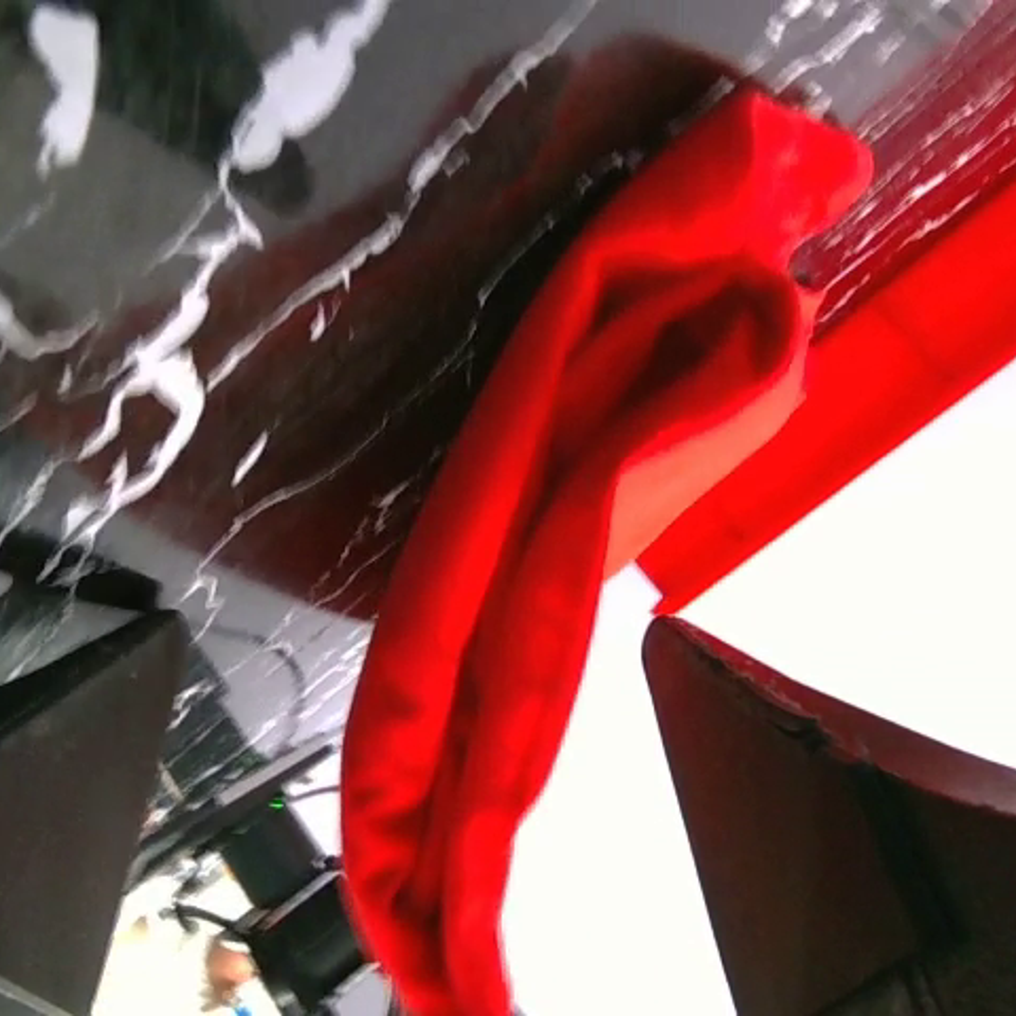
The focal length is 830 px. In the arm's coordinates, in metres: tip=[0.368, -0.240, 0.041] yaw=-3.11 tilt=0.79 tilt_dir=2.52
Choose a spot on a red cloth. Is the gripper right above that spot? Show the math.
Red cloth: pixel (650, 369)
Going straight down, the gripper lands at: (409, 622)
Offset right in the image ≈ 0.049 m
Offset up in the image ≈ 0.035 m
Image right, in the arm's axes = (cos(yaw), sin(yaw)) = (cos(-3.11), sin(-3.11)) = (-1.000, -0.032)
Image up, in the arm's axes = (-sin(yaw), cos(yaw)) = (0.032, -1.000)
Move = offset right * image right + offset up * image up = 0.049 * (-1.000, -0.032) + 0.035 * (0.032, -1.000) = (-0.048, -0.037) m
Target = tip + move = (0.368, -0.240) + (-0.048, -0.037) = (0.320, -0.277) m
Length of the move = sqrt((-0.048)^2 + (-0.037)^2) = 0.061 m
Lined up (within 0.02 m)? 0.061 >= 0.02, so no
